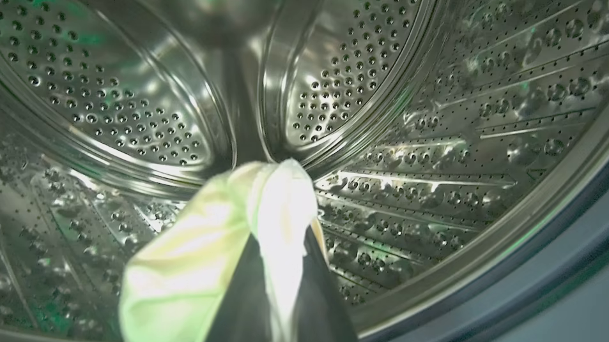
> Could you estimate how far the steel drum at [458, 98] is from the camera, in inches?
~12.6 inches.
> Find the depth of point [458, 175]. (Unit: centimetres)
~30.2 centimetres.
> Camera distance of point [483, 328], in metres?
~0.158 metres.
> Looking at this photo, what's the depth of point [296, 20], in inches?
~11.9 inches.
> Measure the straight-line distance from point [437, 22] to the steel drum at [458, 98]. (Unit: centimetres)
~9.2 centimetres.
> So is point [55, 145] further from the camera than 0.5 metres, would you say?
No.
